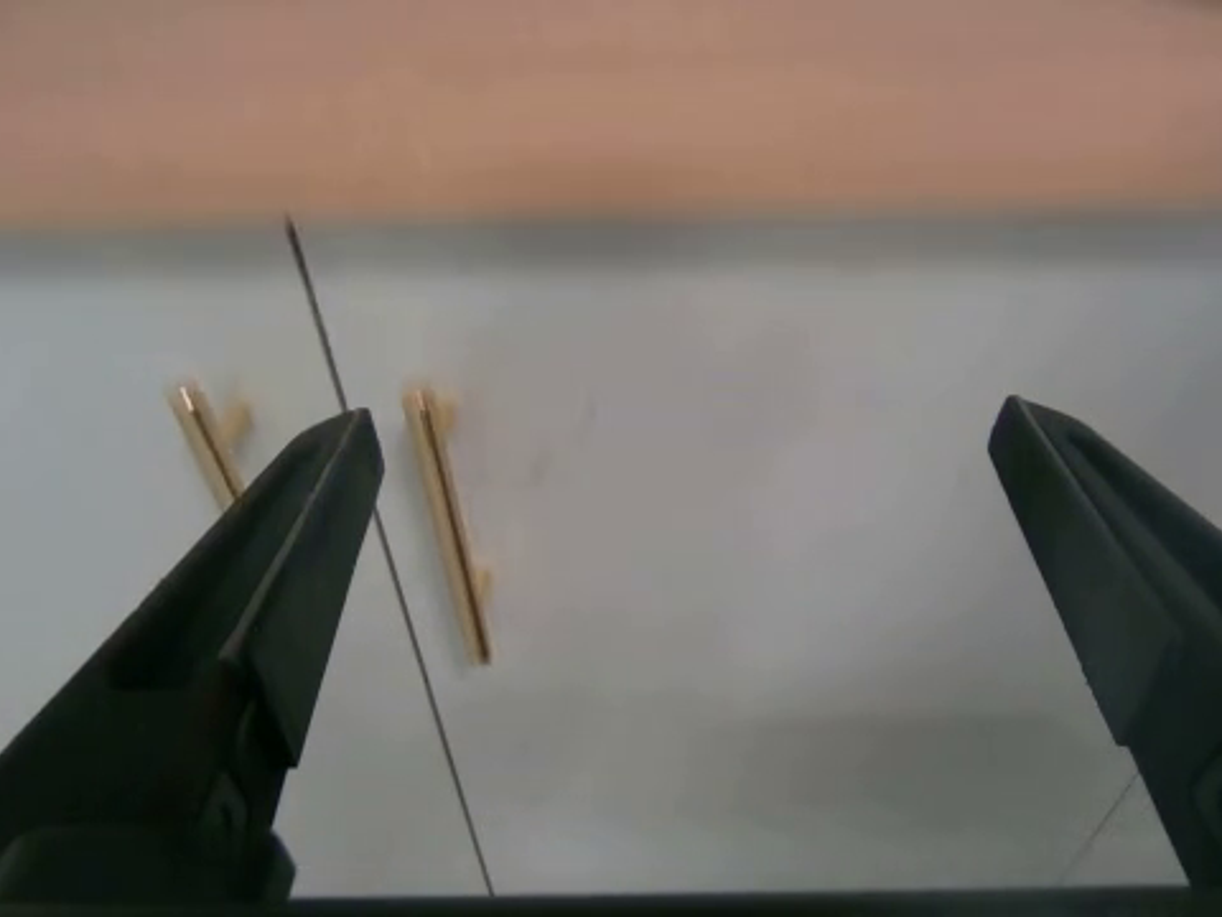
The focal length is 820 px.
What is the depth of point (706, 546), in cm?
35.9
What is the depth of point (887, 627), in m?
0.405
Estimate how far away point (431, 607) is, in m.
0.385
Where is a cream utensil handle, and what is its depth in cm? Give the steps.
Pixel: (215, 431)
Edges: (191, 450), (249, 424)
Span in pixels = √((249 - 191)² + (450 - 424)²) = 64 px
True span ≈ 2.2 cm
Depth = focal length × true span / span in pixels = 820 × 2.2 / 64 = 28.2 cm
